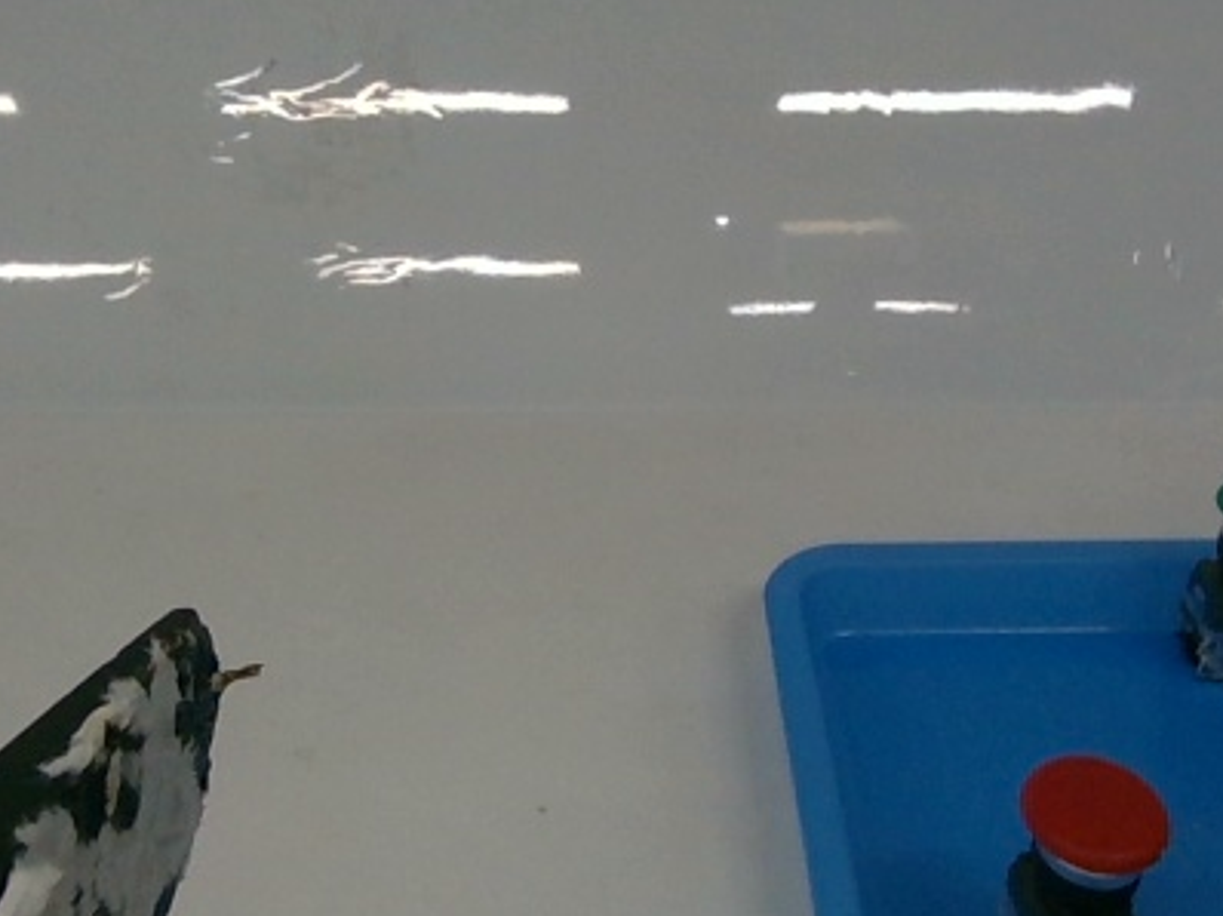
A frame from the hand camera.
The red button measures 37 millimeters across.
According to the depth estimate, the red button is 327 millimeters from the camera.
